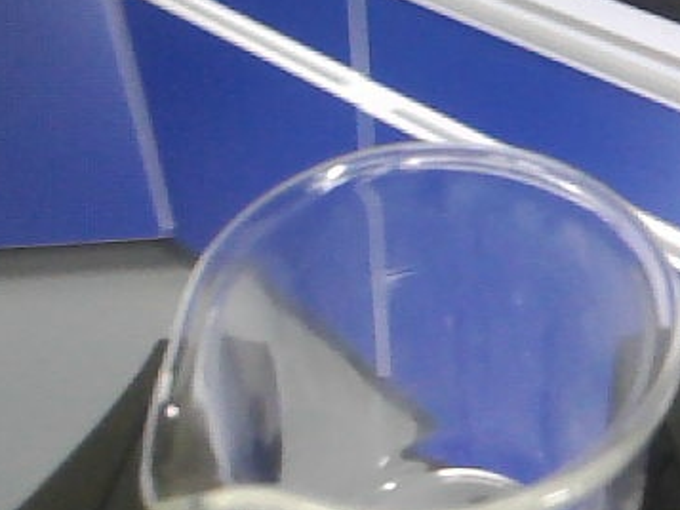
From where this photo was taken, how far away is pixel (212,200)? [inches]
49.7 inches.
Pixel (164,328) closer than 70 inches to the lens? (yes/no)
Yes.
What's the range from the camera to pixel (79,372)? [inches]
52.1 inches.
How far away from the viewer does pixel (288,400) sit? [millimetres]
123 millimetres.
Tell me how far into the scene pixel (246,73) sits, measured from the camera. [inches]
40.3 inches.
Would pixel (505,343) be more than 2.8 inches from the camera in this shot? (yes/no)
Yes.
